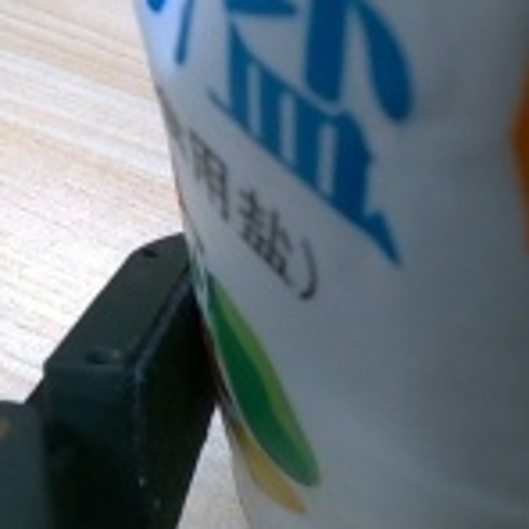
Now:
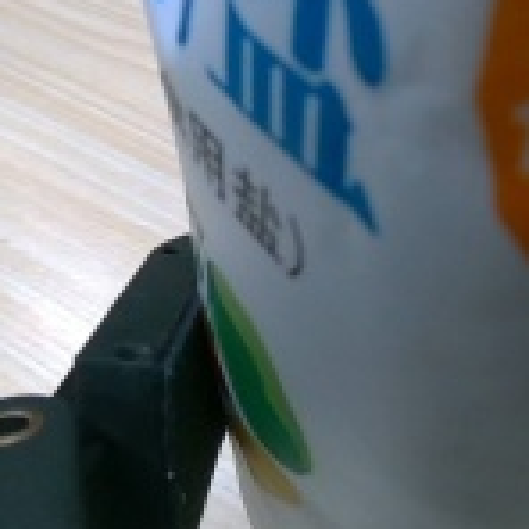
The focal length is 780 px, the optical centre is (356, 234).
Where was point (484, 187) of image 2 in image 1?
moved
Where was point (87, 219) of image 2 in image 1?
out of view
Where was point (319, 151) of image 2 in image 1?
on the gripper
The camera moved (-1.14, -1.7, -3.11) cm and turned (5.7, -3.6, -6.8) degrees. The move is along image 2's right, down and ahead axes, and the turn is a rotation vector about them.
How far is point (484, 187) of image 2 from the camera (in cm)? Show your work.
Match in image 1: it moved, so can't triangulate
Estimated depth ≈ 4.3 cm
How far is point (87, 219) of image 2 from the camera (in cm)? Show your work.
Match in image 1: out of view, so can't triangulate
Estimated depth ≈ 21.9 cm
